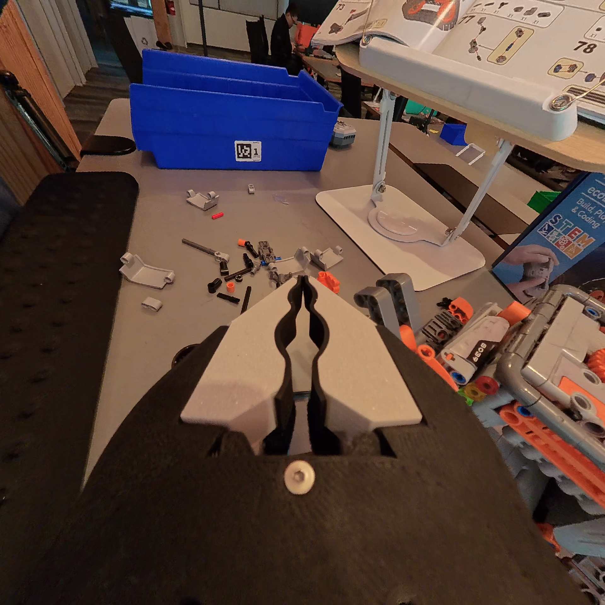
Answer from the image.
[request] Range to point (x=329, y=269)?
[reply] approx. 297 mm
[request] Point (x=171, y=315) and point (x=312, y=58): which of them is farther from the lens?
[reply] point (x=312, y=58)
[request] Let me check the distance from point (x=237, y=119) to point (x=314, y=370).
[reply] approx. 400 mm
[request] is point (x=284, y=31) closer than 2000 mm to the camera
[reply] no
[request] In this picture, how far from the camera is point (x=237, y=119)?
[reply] approx. 354 mm
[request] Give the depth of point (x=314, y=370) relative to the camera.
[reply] approx. 81 mm
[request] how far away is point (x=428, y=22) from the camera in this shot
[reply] approx. 229 mm
